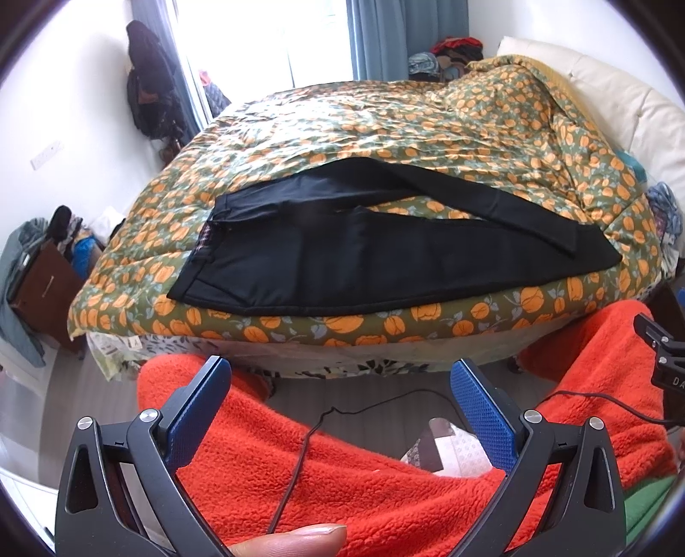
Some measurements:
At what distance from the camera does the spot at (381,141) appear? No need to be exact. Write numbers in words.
Seventy-eight centimetres.

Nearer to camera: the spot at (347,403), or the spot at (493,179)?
The spot at (493,179).

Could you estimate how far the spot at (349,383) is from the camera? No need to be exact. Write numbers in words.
Eighty centimetres.

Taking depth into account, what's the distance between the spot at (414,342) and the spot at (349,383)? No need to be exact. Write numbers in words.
Forty-four centimetres.

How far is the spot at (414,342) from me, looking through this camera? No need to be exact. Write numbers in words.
Forty-three centimetres.

